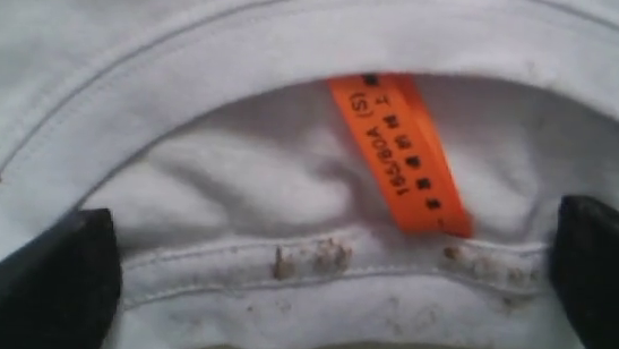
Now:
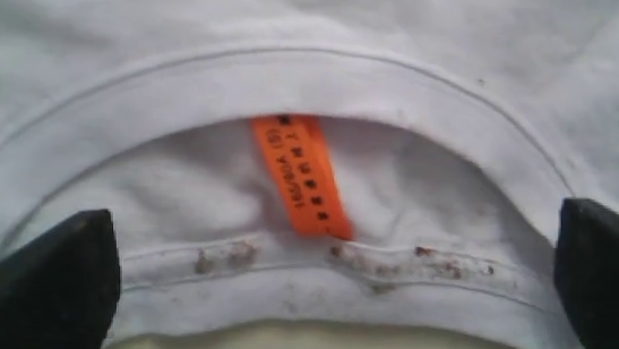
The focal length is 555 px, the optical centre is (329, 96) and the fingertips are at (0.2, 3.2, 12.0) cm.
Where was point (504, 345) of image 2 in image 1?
out of view
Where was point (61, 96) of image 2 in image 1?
[101, 62]
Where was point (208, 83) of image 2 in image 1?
[270, 37]
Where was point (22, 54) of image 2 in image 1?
[50, 11]
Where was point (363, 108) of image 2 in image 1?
[477, 61]
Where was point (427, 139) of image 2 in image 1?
[572, 102]
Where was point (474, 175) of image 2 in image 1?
out of view
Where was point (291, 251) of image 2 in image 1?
[393, 253]
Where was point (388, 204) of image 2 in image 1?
[521, 190]
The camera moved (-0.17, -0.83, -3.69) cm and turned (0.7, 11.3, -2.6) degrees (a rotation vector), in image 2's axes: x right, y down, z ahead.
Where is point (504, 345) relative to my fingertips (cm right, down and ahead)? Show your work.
Same point in image 1: out of view, so can't triangulate
Depth ≈ 17.7 cm
Right of the camera ≈ 5.5 cm
Down from the camera ≈ 7.8 cm
Offset = (right, down, depth) - fingertips = (5.5, 7.8, 17.7) - (0.2, 3.2, 12.0) = (5.3, 4.6, 5.7) cm
Between the fingers? no
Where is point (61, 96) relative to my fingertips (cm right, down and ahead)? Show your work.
Same point in image 1: (101, 62)
Lens distortion: small
With the camera's turn undone = (101, 62) rotated by (-0.7, -11.3, 2.6) degrees = (-38, 51)
Shift in x = -38 - 61 = -99 px
Pixels from centre = -38 - 329 = -367 px
Depth = (focal length × move right - pixels from centre × move ahead) / shift = (555 × (-0.17) - (-367) × (-3.69)) / (-99) = (-94.35 - 1354.23) / (-99) = -1448.58 / (-99) = 14.6 cm
Right of the camera = (x - centre x) × depth / focal length = (61 - 329) × 14.6 / 555 = -7.1 cm
Down from the camera = (y - centre y) × depth / focal length = (96 - 96) × 14.6 / 555 = 0.0 cm
Offset = (right, down, depth) - fingertips = (-7.1, 0.0, 14.6) - (0.2, 3.2, 12.0) = (-7.3, -3.2, 2.6) cm
Between the fingers? no
